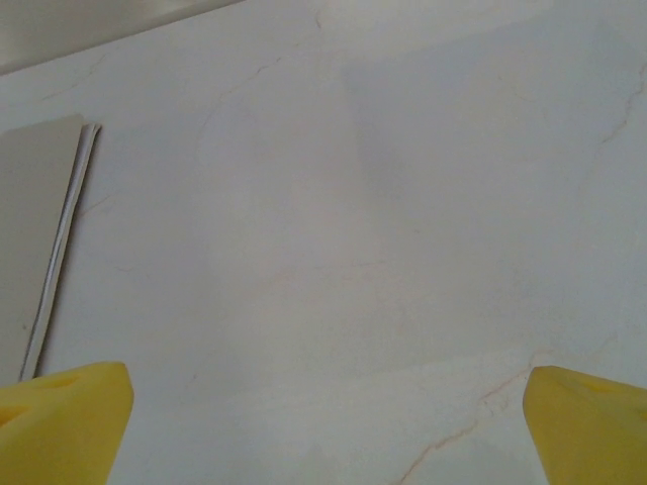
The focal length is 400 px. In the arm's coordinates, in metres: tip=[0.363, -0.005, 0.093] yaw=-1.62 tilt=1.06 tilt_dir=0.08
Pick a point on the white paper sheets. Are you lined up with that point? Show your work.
White paper sheets: at (63, 237)
Spot straight below the gripper: (367, 431)
Gap right in the picture ≈ -0.192 m
Gap up in the picture ≈ 0.117 m
Picture right, in the arm's axes = (cos(yaw), sin(yaw)) = (cos(-1.62), sin(-1.62)) = (-0.049, -0.999)
Picture up, in the arm's axes = (-sin(yaw), cos(yaw)) = (0.999, -0.049)
Move = gap right * picture right + gap up * picture up = -0.192 * (-0.049, -0.999) + 0.117 * (0.999, -0.049) = (0.126, 0.186) m
Goal = tip + move = (0.363, -0.005) + (0.126, 0.186) = (0.489, 0.181) m
Length of the move = sqrt(0.126^2 + 0.186^2) = 0.225 m
Lined up (within 0.02 m)? 0.225 >= 0.02, so no
